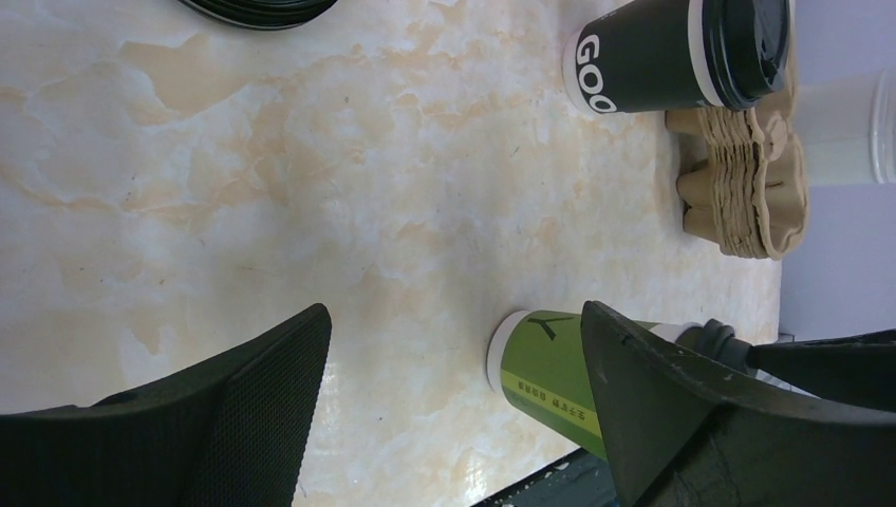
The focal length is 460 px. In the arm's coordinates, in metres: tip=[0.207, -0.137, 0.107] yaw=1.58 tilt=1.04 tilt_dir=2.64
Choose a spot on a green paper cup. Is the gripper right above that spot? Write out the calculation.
Green paper cup: pixel (536, 369)
Spot straight below the gripper: (328, 289)
Offset right in the picture ≈ 0.108 m
Offset up in the picture ≈ -0.048 m
Picture right, in the arm's axes = (cos(yaw), sin(yaw)) = (cos(1.58), sin(1.58)) = (-0.009, 1.000)
Picture up, in the arm's axes = (-sin(yaw), cos(yaw)) = (-1.000, -0.009)
Move = offset right * picture right + offset up * picture up = 0.108 * (-0.009, 1.000) + (-0.048) * (-1.000, -0.009) = (0.047, 0.108) m
Target = tip + move = (0.207, -0.137) + (0.047, 0.108) = (0.254, -0.029) m
Distance to move = sqrt(0.047^2 + 0.108^2) = 0.118 m
Lined up (within 0.02 m)? 0.118 >= 0.02, so no
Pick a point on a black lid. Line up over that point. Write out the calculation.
Black lid: pixel (748, 58)
Spot straight below the gripper: (328, 289)
Offset right in the picture ≈ 0.179 m
Offset up in the picture ≈ 0.122 m
Picture right, in the arm's axes = (cos(yaw), sin(yaw)) = (cos(1.58), sin(1.58)) = (-0.009, 1.000)
Picture up, in the arm's axes = (-sin(yaw), cos(yaw)) = (-1.000, -0.009)
Move = offset right * picture right + offset up * picture up = 0.179 * (-0.009, 1.000) + 0.122 * (-1.000, -0.009) = (-0.124, 0.178) m
Target = tip + move = (0.207, -0.137) + (-0.124, 0.178) = (0.083, 0.041) m
Distance to move = sqrt((-0.124)^2 + 0.178^2) = 0.217 m
Lined up to begin with (within 0.02 m)? 0.217 >= 0.02, so no
